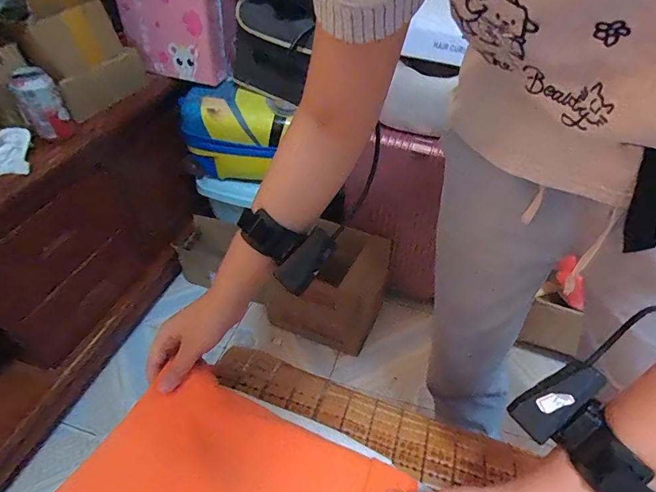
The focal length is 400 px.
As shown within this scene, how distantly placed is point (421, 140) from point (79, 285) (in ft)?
2.729

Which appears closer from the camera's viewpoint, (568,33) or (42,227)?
(568,33)

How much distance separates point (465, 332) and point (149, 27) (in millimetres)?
917

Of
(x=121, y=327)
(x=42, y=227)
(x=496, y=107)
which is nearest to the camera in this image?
(x=496, y=107)

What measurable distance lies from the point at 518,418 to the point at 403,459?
0.173 meters

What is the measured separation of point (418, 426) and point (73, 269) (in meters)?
0.813

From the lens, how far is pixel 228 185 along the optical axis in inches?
44.92

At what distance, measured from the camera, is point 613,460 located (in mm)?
251

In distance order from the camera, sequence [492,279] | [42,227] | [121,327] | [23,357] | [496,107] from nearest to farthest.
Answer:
[496,107] → [492,279] → [42,227] → [23,357] → [121,327]

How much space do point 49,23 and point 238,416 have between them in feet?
2.520

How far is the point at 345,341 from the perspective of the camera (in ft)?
3.561

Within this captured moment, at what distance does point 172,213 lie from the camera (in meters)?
1.154

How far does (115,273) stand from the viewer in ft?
3.394

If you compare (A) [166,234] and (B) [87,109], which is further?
(A) [166,234]

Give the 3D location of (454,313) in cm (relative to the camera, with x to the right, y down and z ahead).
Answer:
(19.4, 10.4, 60.5)

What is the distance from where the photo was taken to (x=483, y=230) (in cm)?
46.7

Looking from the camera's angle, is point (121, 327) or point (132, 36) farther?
point (121, 327)

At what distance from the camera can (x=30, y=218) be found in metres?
0.752

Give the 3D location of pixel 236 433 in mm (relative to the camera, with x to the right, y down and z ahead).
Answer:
(-92, 192, 406)

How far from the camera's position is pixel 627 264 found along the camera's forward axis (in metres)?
0.389

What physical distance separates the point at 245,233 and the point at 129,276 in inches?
31.73

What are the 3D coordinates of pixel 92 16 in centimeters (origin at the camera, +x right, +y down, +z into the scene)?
(-45.5, -44.3, 82.4)

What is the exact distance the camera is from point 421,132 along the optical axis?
89.6cm
